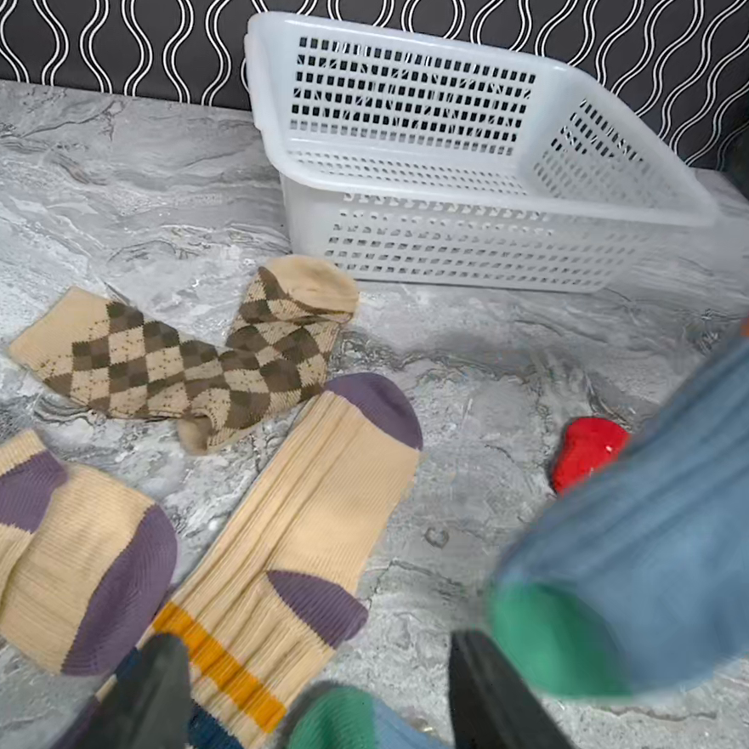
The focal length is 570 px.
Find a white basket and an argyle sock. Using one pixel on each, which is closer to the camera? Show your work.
White basket: at (465, 165), depth ≈ 62.0 cm
Argyle sock: at (108, 356), depth ≈ 35.5 cm
Comparison: 35.5 < 62.0
Closer to the camera: argyle sock
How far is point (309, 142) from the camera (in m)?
0.576
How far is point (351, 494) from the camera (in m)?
0.327
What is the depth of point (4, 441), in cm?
30.9
